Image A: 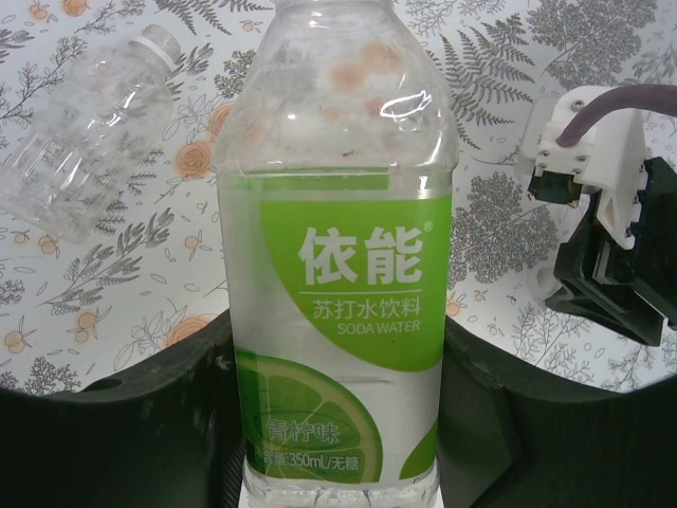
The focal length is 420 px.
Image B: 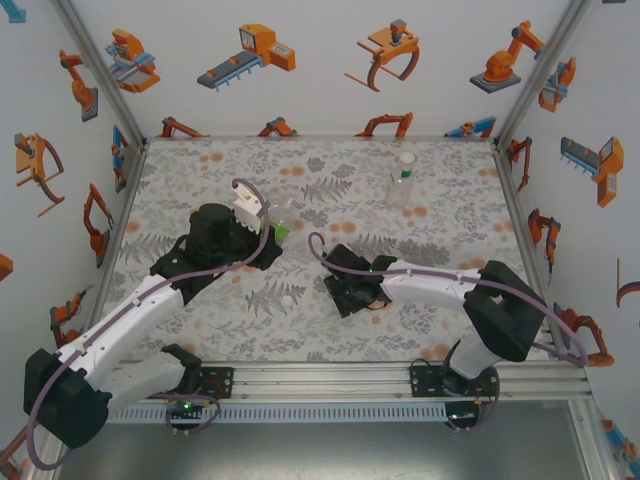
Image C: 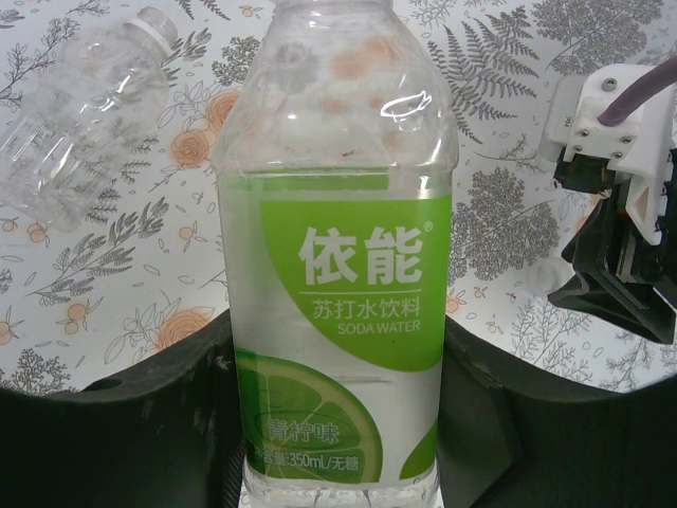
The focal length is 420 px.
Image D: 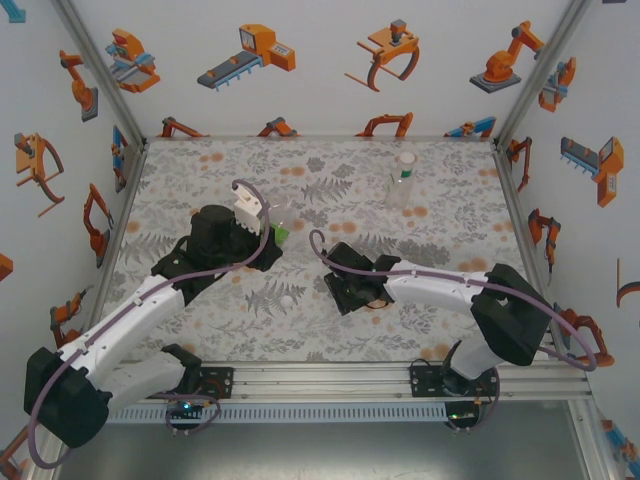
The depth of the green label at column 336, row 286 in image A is 87 mm.
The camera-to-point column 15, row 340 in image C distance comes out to 274 mm.
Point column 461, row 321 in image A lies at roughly 325 mm from the camera.
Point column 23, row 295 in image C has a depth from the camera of 279 mm.
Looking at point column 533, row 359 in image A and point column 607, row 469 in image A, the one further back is point column 533, row 359 in image A.
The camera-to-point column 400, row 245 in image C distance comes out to 86 mm.
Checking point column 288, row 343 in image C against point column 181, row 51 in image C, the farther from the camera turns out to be point column 181, row 51 in image C.
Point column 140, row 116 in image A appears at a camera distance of 321 mm.
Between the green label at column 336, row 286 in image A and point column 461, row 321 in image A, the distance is 262 mm.
